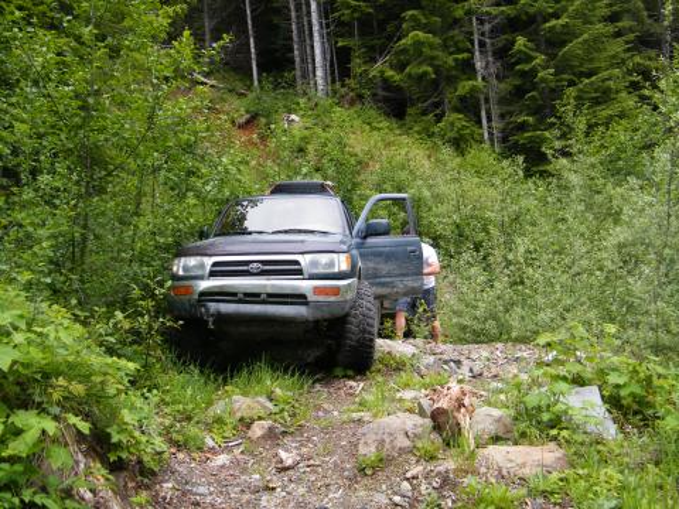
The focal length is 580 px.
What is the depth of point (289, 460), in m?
4.047
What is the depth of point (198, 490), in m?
3.617
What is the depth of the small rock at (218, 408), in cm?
469.1
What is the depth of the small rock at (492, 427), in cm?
405.1
